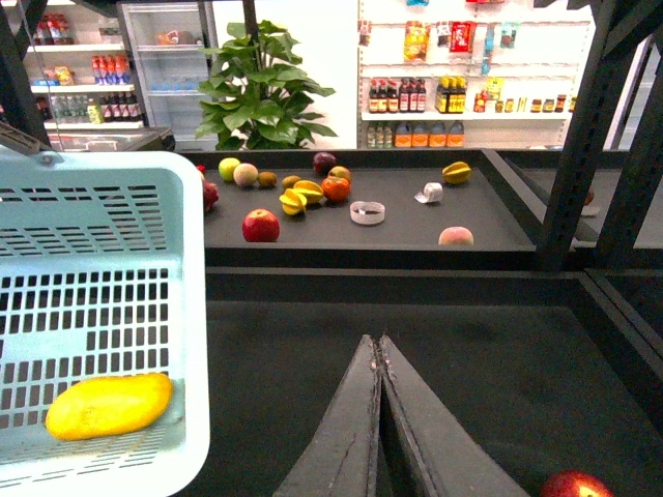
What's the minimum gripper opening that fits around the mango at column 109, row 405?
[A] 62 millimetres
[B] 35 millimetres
A
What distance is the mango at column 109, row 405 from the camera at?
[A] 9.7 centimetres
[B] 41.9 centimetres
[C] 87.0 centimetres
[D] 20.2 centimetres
B
